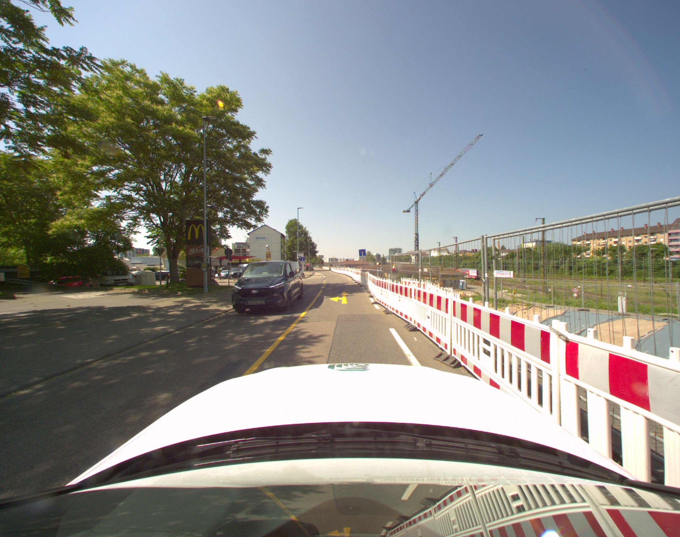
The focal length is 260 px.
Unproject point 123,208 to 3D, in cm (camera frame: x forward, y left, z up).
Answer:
(1480, 1234, 337)

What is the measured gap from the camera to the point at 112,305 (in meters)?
10.7

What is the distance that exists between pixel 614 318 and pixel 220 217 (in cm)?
2576

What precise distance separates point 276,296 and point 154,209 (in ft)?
32.2

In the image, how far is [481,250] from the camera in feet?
12.8

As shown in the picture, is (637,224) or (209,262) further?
(209,262)

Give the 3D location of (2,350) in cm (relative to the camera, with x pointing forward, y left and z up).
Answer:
(509, 652, -157)

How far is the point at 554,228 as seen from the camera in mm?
2571

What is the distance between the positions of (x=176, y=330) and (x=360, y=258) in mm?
17048

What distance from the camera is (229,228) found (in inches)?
731

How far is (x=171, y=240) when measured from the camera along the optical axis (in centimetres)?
1829

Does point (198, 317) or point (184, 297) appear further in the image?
point (184, 297)

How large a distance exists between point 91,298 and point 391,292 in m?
15.4

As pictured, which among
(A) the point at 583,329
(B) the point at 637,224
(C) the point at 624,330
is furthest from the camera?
(A) the point at 583,329

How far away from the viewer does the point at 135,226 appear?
51.8 ft

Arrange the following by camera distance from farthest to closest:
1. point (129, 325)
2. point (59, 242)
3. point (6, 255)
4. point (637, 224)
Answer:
point (6, 255)
point (59, 242)
point (129, 325)
point (637, 224)

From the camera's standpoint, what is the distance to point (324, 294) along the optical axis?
48.3ft

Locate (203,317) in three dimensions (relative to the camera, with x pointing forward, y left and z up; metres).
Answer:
(8.66, 4.58, -1.62)

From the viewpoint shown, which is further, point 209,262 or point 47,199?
point 47,199

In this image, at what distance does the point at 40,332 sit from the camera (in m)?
6.40

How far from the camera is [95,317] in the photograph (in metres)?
8.36

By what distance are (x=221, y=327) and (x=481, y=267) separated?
21.6 ft

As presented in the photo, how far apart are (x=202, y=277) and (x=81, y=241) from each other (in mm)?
10334
